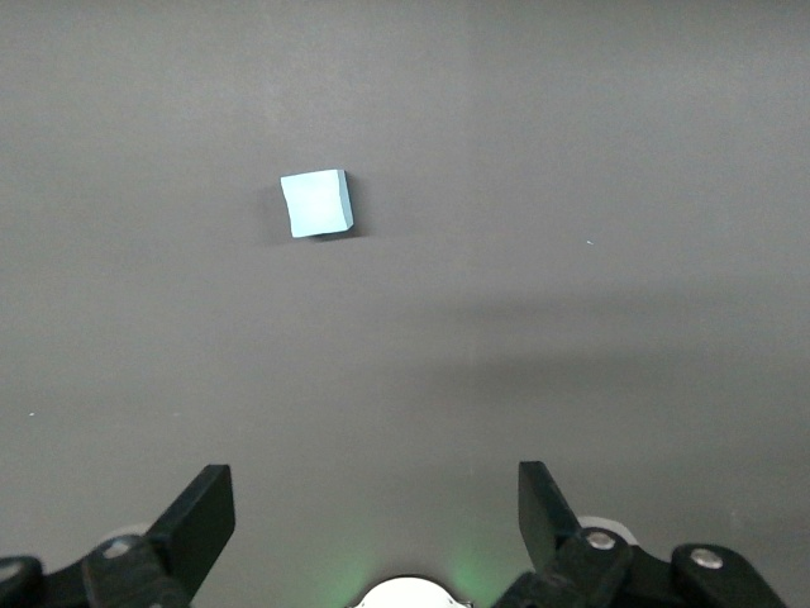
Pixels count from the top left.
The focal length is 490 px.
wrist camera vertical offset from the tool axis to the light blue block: 13.7 centimeters up
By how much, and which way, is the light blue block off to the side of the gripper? 8.1 centimeters left
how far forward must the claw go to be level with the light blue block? around 34.5 centimeters
